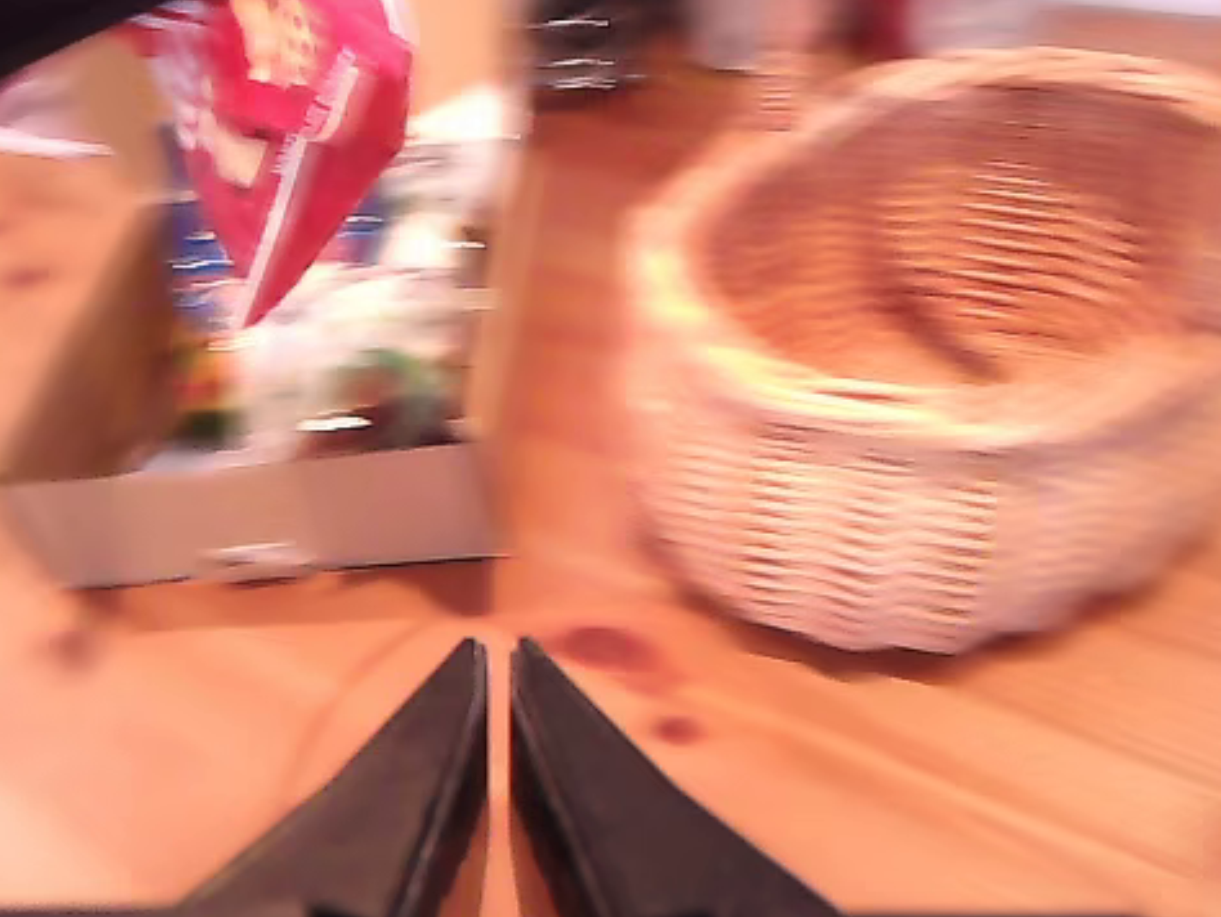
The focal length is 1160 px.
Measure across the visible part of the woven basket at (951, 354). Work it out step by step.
True size ≈ 21.6 cm
Opposite edges: (954, 55), (954, 650)
Size in the image = 650 - 55 = 595 px
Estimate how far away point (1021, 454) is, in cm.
31.5
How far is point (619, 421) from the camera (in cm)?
50.5
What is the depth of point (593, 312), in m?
0.562
